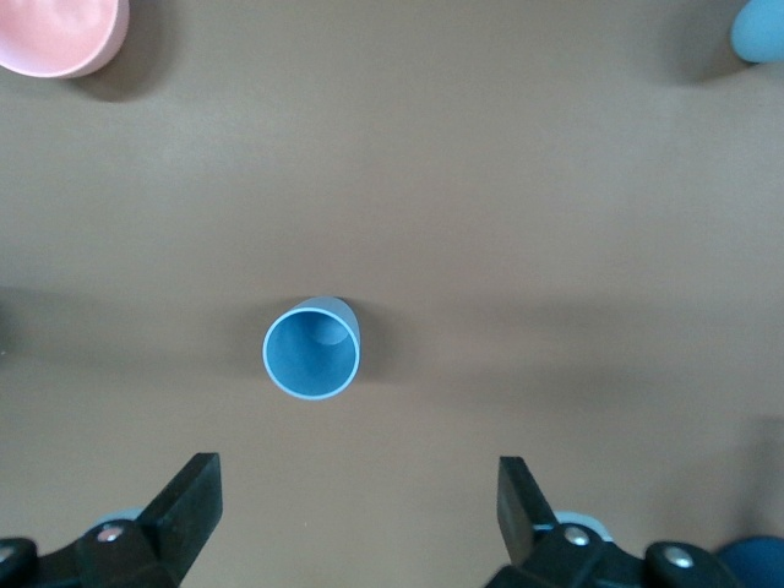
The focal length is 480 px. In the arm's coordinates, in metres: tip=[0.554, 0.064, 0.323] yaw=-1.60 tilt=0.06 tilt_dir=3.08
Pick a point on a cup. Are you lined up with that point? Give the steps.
Cup: at (311, 343)
Going straight down, the gripper lands at: (381, 299)
Error right in the image ≈ -0.071 m
Error up in the image ≈ -0.041 m
Image right, in the arm's axes = (cos(yaw), sin(yaw)) = (cos(-1.60), sin(-1.60)) = (-0.029, -1.000)
Image up, in the arm's axes = (-sin(yaw), cos(yaw)) = (1.000, -0.029)
Move = error right · image right + error up · image up = -0.071 · (-0.029, -1.000) + (-0.041) · (1.000, -0.029) = (-0.039, 0.072) m
Target = tip + move = (0.554, 0.064) + (-0.039, 0.072) = (0.515, 0.136) m
Length of the move = √((-0.039)² + 0.072²) = 0.082 m
Lined up (within 0.02 m)? 0.082 ≥ 0.02, so no
